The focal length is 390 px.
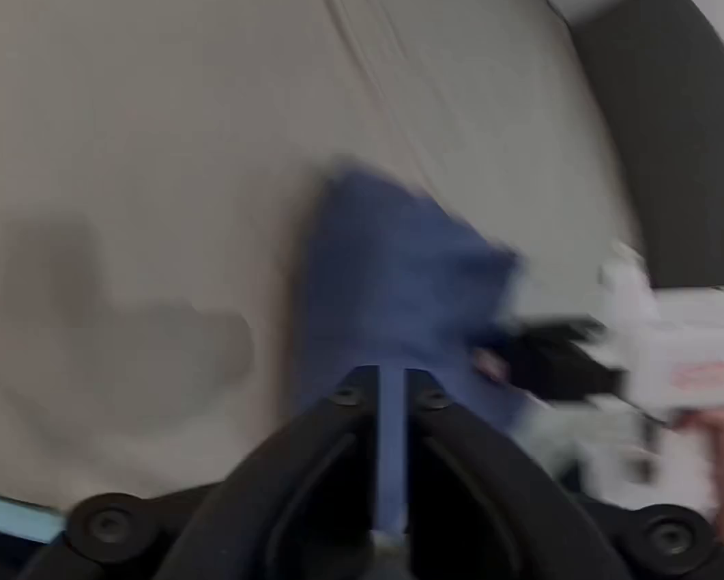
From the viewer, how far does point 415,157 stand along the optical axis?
12.41 inches

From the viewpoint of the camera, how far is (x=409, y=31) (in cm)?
35.8

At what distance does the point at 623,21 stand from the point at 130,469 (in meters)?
1.666

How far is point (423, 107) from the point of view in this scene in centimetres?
34.0

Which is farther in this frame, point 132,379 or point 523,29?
point 523,29

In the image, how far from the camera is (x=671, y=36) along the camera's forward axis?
79.4cm

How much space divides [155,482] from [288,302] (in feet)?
0.393

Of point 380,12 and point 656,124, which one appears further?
point 656,124

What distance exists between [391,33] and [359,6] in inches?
1.75

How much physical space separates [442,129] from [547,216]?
8.97 inches

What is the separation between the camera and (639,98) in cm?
89.4

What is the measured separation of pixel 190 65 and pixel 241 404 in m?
0.196

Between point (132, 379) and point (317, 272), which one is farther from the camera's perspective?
point (317, 272)

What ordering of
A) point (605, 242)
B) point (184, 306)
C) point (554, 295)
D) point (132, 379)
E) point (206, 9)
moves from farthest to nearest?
point (605, 242), point (554, 295), point (206, 9), point (184, 306), point (132, 379)

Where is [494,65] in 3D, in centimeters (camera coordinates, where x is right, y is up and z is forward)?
(20.0, 33.4, 49.2)

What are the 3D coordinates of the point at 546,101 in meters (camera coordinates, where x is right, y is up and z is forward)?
(0.353, 0.348, 0.620)

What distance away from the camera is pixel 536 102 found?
0.574 meters

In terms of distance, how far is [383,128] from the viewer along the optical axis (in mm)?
295

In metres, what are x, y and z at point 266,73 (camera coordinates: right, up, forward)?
(-0.069, 0.144, 0.231)

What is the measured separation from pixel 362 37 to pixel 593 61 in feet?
4.100

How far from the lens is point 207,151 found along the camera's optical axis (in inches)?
7.83

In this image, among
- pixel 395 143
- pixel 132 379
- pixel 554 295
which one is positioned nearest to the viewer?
pixel 132 379

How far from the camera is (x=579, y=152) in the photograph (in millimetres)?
688
